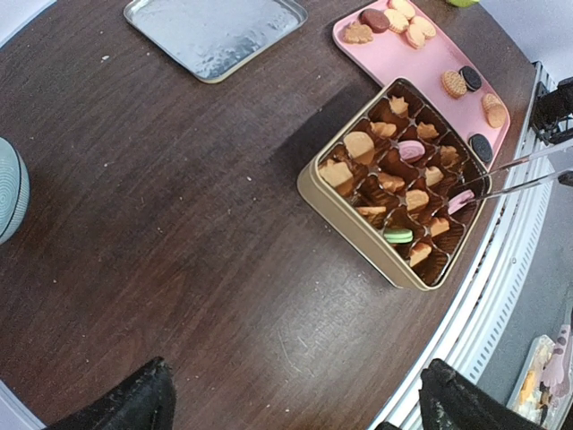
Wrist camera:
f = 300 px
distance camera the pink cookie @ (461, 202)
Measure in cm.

The depth is 30.3 centimeters.

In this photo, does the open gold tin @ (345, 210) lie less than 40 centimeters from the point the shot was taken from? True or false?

true

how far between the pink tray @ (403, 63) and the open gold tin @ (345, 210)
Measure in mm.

Approximately 279 millimeters.

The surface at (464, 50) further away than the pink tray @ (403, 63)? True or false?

true

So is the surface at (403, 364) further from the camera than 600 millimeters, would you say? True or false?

false

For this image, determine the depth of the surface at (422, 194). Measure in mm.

Depth: 304 millimeters.

